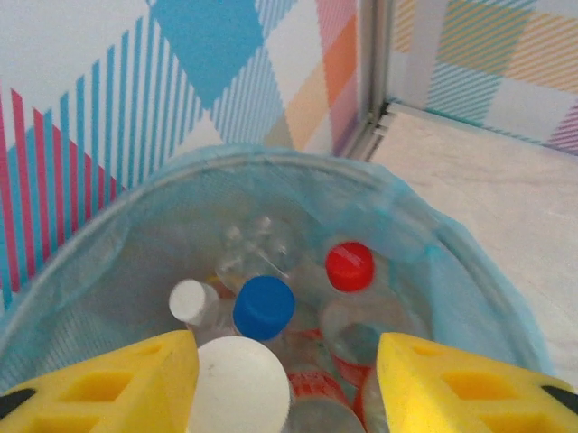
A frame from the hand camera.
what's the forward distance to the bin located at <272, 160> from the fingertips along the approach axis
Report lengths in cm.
13.1 cm
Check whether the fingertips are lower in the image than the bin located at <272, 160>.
yes
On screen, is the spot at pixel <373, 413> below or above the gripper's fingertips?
below
